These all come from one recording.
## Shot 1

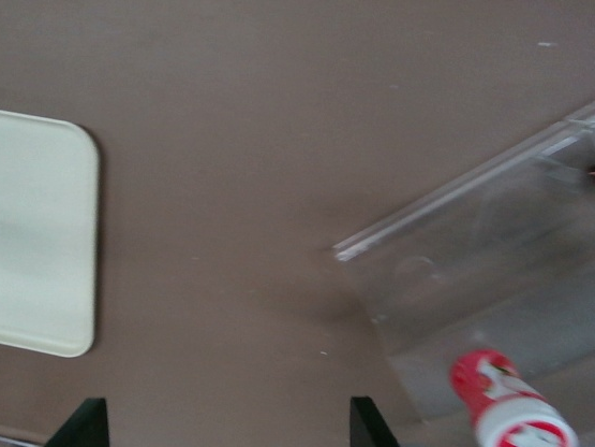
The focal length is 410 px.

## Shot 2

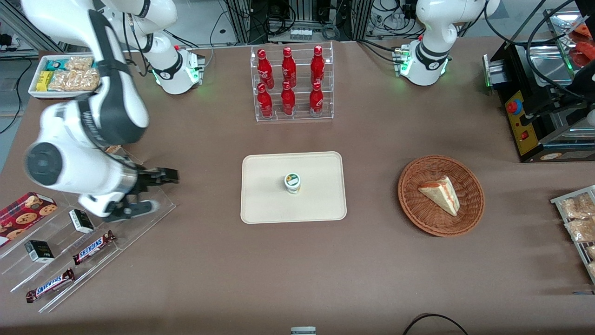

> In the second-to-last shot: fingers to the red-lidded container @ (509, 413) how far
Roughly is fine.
~21 cm
